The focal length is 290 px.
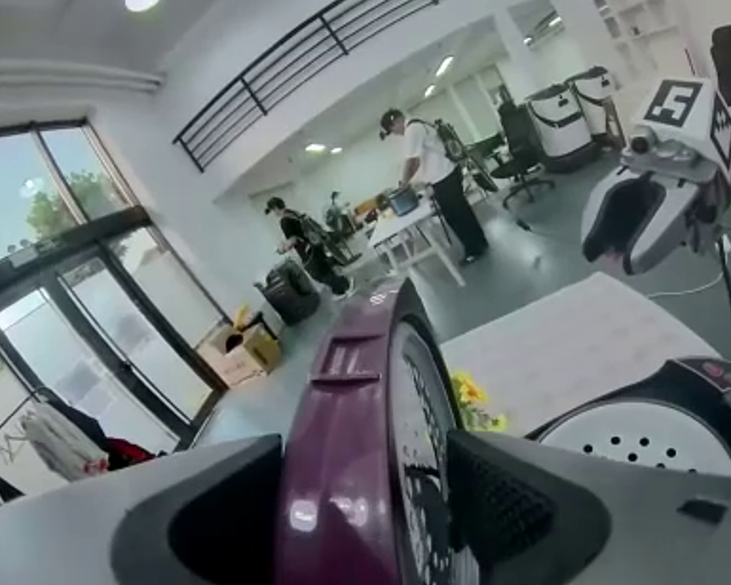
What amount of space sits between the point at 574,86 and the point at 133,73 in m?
6.390

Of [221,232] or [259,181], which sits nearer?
[221,232]

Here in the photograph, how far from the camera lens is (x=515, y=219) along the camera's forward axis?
3017mm

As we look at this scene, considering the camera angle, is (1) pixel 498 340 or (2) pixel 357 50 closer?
(1) pixel 498 340

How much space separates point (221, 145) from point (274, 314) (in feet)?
9.585

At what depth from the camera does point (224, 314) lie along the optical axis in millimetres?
4104

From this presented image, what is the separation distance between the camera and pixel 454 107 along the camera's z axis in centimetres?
712.8

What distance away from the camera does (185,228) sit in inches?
145.04

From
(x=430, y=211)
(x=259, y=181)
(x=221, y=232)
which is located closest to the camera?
(x=430, y=211)

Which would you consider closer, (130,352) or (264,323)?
(130,352)

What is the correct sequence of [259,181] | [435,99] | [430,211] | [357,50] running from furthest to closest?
[435,99] → [259,181] → [357,50] → [430,211]

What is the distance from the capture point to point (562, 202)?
270.8 centimetres

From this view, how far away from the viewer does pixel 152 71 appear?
349.7 centimetres

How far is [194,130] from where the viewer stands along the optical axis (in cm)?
399.1

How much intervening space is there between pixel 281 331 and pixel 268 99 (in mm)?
3578

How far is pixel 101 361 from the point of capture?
2.237m

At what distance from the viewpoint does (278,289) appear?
3912 millimetres

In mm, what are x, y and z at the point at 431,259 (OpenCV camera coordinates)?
(804, -404, 3410)

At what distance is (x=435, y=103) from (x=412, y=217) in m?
6.860

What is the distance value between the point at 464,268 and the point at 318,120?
323.9cm

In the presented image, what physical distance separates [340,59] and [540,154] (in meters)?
3.048

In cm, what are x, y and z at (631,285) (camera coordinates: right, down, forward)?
(165.0, -4.6, 141.1)

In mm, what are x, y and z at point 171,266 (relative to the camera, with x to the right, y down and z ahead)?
(-2723, -368, 3586)
